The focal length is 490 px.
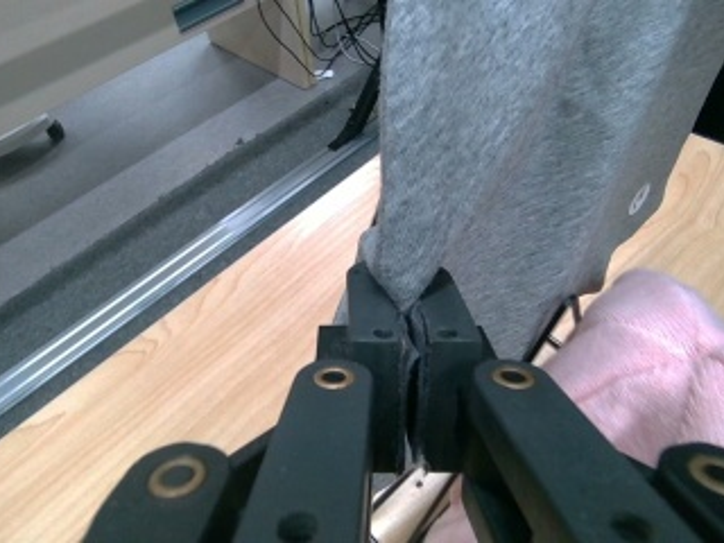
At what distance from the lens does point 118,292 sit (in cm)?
113.8

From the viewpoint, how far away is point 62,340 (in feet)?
3.508

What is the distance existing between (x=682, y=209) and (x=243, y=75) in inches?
61.51

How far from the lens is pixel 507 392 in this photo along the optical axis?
0.069 metres

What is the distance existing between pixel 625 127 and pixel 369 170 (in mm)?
371

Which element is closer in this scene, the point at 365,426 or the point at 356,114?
the point at 365,426

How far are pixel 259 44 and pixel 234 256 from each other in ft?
2.792

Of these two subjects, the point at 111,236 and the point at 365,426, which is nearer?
the point at 365,426

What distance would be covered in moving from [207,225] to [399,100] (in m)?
1.251

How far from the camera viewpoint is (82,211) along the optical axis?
4.330 feet

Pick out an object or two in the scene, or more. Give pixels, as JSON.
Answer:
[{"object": "grey cloth", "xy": [530, 145]}]

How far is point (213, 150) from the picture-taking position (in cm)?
144.2

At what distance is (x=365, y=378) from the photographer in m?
0.072

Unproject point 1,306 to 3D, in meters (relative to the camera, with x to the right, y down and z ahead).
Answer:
(-0.872, 0.085, 1.141)

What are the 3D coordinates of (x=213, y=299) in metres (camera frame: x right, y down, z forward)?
(-0.124, 0.024, 0.406)

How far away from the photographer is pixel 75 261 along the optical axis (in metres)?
1.212

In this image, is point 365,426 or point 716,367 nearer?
point 365,426

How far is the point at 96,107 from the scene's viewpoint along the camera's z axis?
5.306 ft
